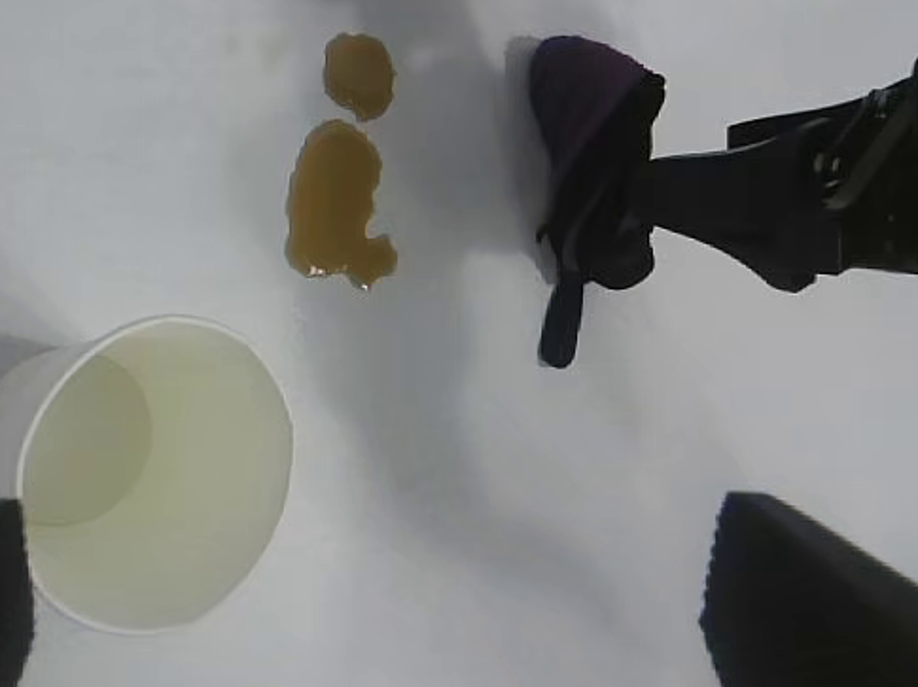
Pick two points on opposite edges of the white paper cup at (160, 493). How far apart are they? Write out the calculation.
Physical span ~ 6.7 cm
Opposite edges: (81, 345), (218, 600)
Apparent span = sqrt((218 - 81)**2 + (600 - 345)**2) = 289 px
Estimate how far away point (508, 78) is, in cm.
37.0
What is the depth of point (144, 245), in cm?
28.9
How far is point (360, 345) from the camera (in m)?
0.335
